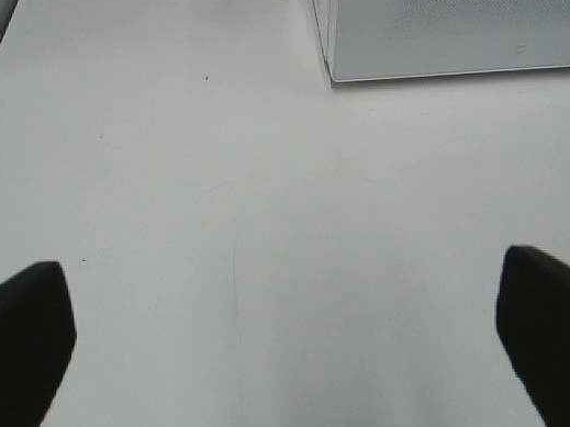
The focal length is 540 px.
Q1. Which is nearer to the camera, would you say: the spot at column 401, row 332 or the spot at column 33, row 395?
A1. the spot at column 33, row 395

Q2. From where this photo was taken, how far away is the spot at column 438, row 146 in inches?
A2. roughly 18.8 in

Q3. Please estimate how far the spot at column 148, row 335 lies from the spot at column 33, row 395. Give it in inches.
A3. roughly 10.7 in

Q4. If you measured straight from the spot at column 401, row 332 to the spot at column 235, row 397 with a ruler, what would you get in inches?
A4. roughly 4.6 in

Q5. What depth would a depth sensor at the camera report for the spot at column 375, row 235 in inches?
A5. roughly 16.6 in

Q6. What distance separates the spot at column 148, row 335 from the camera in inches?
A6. roughly 14.7 in

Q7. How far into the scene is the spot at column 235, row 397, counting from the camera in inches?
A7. roughly 13.6 in

